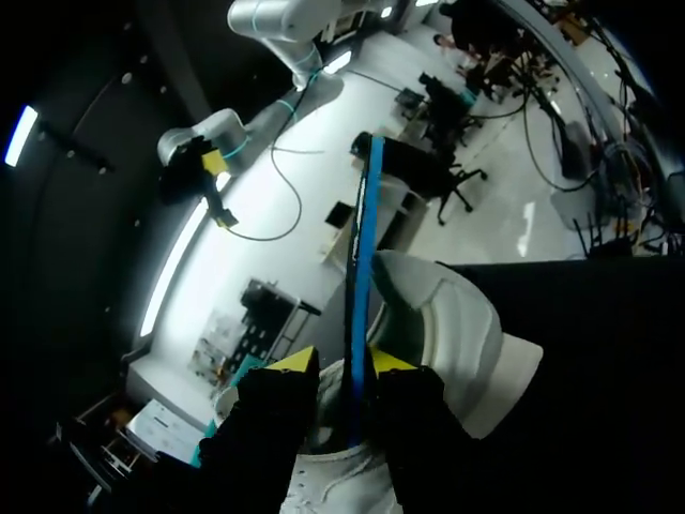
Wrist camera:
1. Tell me the distance from the viewpoint to pixel x=221, y=332. Use metres.
2.51
2. Find how much deeper pixel x=285, y=77 is than pixel x=224, y=99 in this image. Use metres.
0.47
3. What distance separates pixel x=184, y=224 from the camera? Use metres.
2.28
4. Roughly how far is pixel x=224, y=99 from pixel x=295, y=195 in the actual scene? Use metres.
1.94
5. Depth ordering question: pixel x=179, y=166 in front of pixel x=295, y=195 relative to the camera? Write 1 for yes and 0 for no.
1
6. For this image, determine the depth of pixel x=446, y=82. Use metres.
2.77
